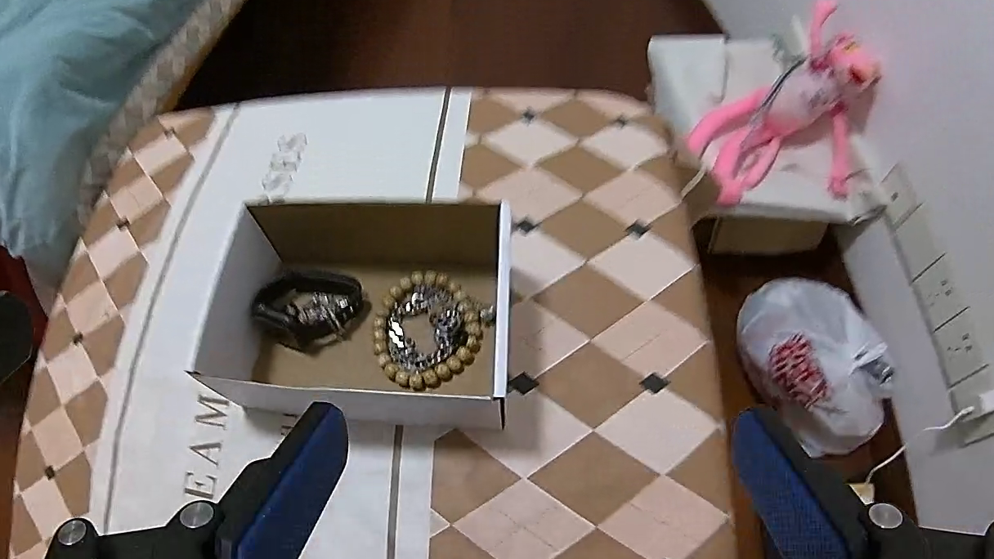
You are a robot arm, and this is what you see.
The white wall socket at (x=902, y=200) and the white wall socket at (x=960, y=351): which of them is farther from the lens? white wall socket at (x=902, y=200)
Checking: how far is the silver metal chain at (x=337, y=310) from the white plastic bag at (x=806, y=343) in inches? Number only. 23.8
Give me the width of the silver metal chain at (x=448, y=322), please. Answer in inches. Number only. 2.3
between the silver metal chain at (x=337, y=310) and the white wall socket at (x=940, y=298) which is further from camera white wall socket
